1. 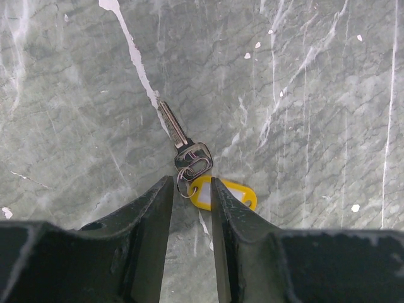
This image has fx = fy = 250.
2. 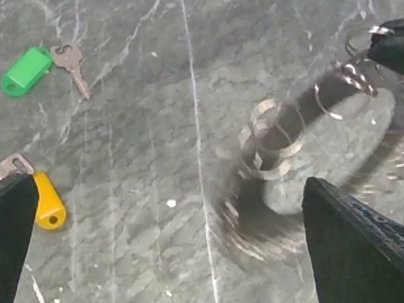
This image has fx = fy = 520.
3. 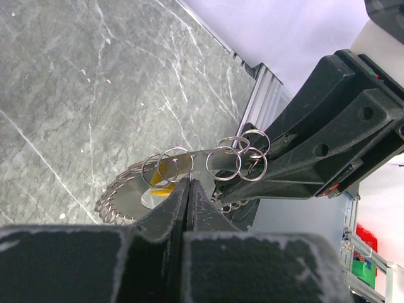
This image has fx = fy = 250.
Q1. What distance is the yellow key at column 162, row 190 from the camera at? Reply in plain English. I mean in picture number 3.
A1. 175 mm from the camera.

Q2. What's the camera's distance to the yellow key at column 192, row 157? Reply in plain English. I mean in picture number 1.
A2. Estimated at 159 mm.

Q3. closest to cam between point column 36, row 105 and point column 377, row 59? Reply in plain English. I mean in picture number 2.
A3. The closer one is point column 377, row 59.

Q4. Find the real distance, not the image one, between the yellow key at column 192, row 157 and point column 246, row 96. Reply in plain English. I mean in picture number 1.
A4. Roughly 55 mm.

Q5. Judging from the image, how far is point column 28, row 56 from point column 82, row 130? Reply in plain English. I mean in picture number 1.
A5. Around 48 mm.

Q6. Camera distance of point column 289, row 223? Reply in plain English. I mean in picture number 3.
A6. 627 mm.

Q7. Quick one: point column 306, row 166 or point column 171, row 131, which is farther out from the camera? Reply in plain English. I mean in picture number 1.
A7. Looks like point column 306, row 166.

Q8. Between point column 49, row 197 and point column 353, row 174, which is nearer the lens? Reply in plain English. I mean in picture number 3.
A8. Point column 353, row 174, it seems.

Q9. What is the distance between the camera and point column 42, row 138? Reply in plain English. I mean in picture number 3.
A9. Maybe 351 mm.

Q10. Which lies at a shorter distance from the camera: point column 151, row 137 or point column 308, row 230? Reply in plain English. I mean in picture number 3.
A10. Point column 151, row 137, it seems.

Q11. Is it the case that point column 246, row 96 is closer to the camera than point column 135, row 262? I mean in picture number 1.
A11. no

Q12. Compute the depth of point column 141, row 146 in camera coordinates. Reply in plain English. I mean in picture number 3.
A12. It's roughly 435 mm from the lens.

